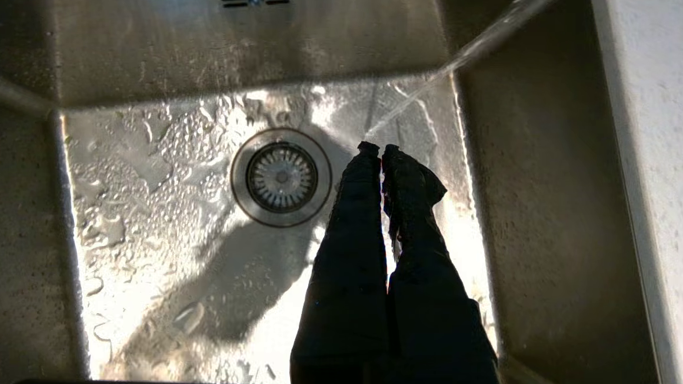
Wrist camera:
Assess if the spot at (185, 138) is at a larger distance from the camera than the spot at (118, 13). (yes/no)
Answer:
yes
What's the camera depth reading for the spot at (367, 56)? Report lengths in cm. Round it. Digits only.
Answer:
38
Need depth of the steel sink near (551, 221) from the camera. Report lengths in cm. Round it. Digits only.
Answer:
34
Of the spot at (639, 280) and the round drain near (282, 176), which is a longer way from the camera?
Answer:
round drain near (282, 176)
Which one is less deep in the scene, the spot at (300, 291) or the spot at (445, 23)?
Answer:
spot at (445, 23)
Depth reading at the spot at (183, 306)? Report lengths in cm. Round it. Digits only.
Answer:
42
